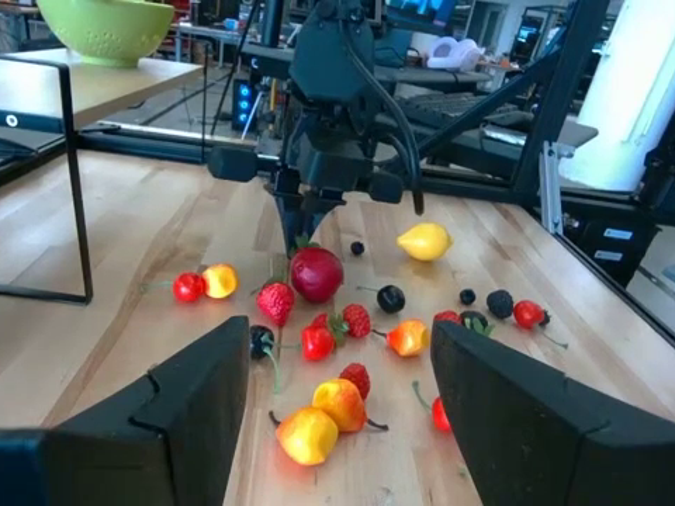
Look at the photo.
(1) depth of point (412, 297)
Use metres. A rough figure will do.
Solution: about 0.47 metres
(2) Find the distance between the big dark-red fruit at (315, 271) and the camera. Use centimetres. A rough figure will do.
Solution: about 42 centimetres
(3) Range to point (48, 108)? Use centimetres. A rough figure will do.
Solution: about 32 centimetres
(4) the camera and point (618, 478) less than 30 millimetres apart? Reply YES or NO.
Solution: NO
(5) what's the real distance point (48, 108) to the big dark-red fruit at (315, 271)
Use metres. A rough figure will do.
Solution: about 0.25 metres
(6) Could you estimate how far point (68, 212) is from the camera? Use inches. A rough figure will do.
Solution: about 19 inches
